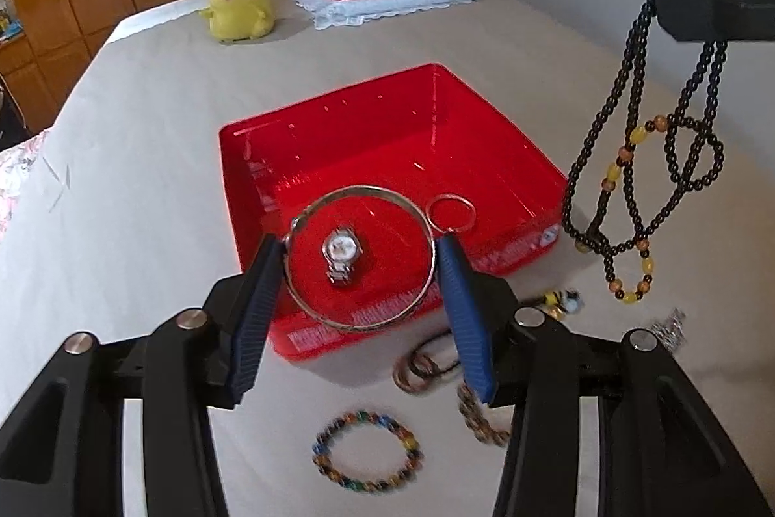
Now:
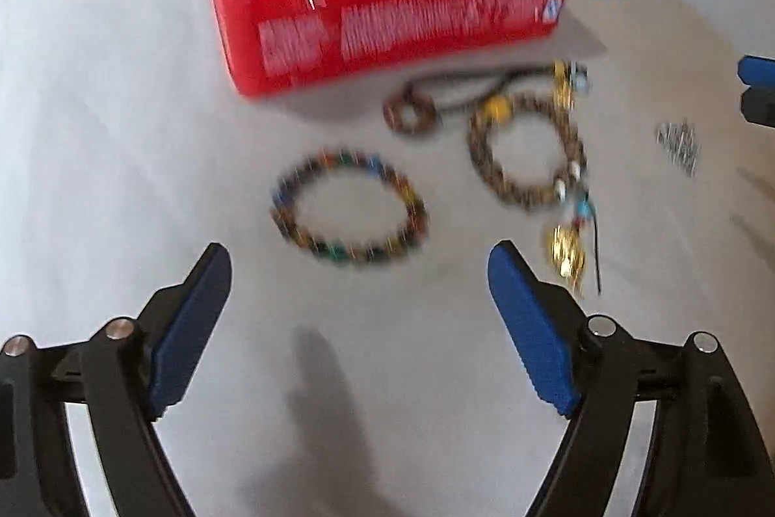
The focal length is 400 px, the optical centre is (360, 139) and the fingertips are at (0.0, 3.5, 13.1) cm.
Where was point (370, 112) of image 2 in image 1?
[384, 372]
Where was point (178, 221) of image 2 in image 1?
[248, 460]
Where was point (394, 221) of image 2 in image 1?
[397, 464]
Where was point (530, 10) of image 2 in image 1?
[526, 247]
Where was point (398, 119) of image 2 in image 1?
[406, 381]
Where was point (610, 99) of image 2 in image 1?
[599, 310]
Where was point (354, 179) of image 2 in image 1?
[369, 432]
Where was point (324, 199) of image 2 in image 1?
[348, 449]
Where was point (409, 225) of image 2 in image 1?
[408, 467]
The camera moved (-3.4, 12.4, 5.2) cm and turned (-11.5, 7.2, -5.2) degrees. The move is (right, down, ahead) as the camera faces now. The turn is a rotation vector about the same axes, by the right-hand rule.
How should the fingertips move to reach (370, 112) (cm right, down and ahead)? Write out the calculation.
Same point in image 1: (384, 372)
Lens distortion: too large to triangulate
Depth by eye ≈ 21.7 cm
Right of the camera = (x - centre x) * depth / focal length = (370 - 360) * 21.7 / 400 = 0.5 cm
Down from the camera = (y - centre y) * depth / focal length = (112 - 139) * 21.7 / 400 = -1.5 cm
From the fingertips = (right, down, depth) - fingertips = (0.5, -1.5, 21.7) - (0.0, 3.5, 13.1) = (0.5, -5.0, 8.6) cm
Is that point where the fingertips would close? no
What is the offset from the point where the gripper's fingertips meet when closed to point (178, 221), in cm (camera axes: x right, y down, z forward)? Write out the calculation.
Same point in image 1: (248, 460)
Lens distortion: too large to triangulate
Depth by eye ≈ 16.7 cm
Right of the camera ≈ -8.3 cm
Down from the camera ≈ 3.8 cm
From the fingertips = (right, down, depth) - fingertips = (-8.3, 3.8, 16.7) - (0.0, 3.5, 13.1) = (-8.3, 0.3, 3.6) cm
Is that point where the fingertips would close? no
